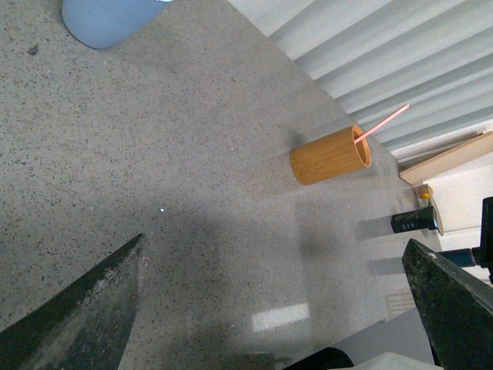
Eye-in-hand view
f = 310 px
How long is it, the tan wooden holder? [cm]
14.4 centimetres
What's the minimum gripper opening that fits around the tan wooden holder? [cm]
7.2 centimetres
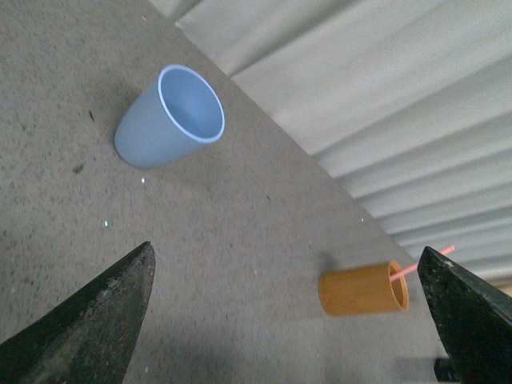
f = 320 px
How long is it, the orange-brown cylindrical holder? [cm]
14.4 centimetres
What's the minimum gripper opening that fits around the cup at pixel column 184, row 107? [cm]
7.0 centimetres
